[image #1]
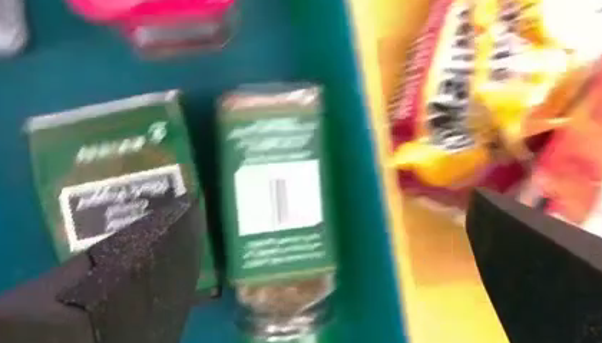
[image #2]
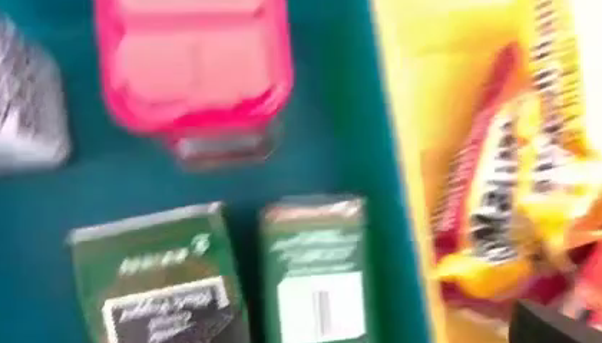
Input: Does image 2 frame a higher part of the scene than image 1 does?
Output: Yes.
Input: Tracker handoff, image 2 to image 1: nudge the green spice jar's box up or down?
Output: Up.
